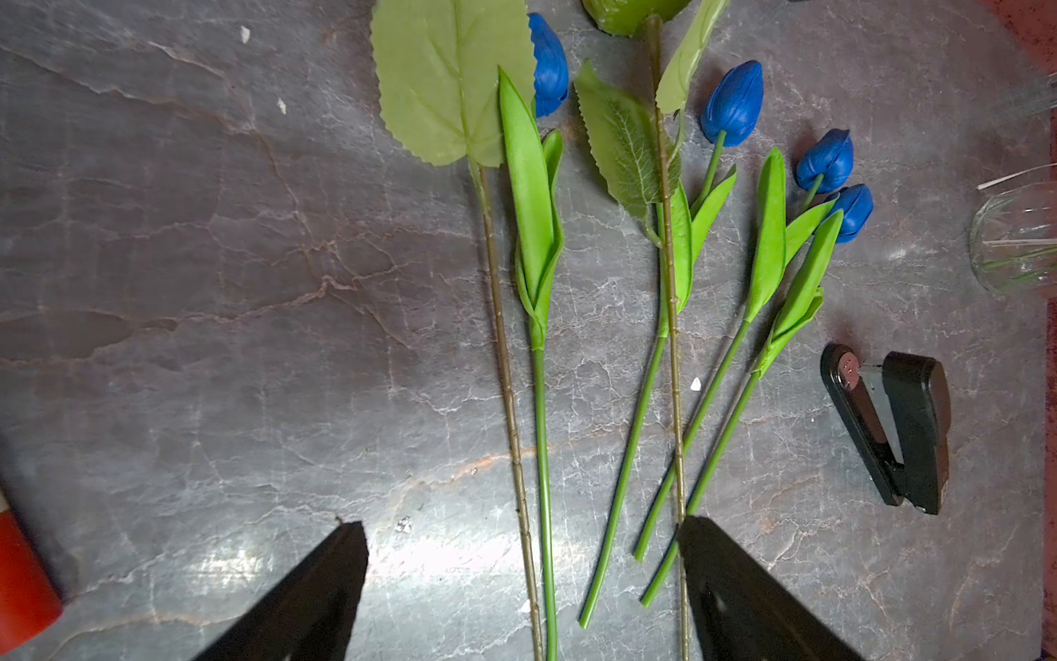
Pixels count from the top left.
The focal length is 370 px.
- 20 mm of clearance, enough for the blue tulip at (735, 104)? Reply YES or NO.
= NO
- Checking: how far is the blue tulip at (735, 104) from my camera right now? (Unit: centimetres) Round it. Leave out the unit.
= 23
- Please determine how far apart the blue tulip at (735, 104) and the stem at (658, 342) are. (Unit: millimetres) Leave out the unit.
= 145
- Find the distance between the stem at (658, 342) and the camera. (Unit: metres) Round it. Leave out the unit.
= 0.23
